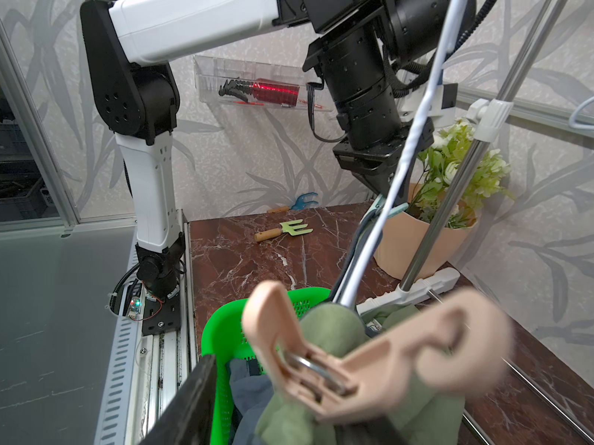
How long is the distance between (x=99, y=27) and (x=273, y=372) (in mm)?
335

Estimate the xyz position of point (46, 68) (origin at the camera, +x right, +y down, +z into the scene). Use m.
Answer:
(-0.539, -0.311, 0.489)

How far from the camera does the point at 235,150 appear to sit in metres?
0.754

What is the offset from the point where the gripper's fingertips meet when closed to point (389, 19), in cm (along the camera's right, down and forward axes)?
(8.9, -21.6, 13.4)

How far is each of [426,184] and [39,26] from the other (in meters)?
0.887

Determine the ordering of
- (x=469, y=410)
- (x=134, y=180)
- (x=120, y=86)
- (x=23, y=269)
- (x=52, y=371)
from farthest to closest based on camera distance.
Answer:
(x=23, y=269) → (x=469, y=410) → (x=52, y=371) → (x=134, y=180) → (x=120, y=86)

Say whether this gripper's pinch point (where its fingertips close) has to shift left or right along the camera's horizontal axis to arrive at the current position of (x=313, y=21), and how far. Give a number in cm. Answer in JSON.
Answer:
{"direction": "right", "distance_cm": 2.2}

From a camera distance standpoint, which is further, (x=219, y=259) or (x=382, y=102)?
(x=219, y=259)

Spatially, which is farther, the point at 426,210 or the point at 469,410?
the point at 426,210

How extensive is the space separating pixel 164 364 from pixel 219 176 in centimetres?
51.5

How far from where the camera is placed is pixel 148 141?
12.12 inches

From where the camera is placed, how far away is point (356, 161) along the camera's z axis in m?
0.308

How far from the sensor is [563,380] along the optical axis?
0.530 metres

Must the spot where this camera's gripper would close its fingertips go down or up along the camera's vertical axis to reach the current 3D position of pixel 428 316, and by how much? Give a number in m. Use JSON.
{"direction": "up", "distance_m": 0.030}

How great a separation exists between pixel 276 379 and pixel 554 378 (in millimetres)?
719

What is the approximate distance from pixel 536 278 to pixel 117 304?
0.917 meters

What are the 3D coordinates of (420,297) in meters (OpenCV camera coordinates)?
(0.282, 0.163, 0.610)

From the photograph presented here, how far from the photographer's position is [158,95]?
0.300 meters

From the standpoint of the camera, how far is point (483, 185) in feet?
1.839

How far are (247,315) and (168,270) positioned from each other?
1.515 ft

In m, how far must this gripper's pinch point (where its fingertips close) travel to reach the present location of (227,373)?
0.385

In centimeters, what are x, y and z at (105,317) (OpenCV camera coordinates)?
(-38.3, 17.7, 46.3)

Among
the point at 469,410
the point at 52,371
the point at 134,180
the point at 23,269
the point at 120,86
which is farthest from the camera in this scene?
the point at 23,269

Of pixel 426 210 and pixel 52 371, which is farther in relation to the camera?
pixel 426 210

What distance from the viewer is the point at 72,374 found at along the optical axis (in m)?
0.379

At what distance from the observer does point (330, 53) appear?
24.5 centimetres

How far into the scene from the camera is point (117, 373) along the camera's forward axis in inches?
15.49
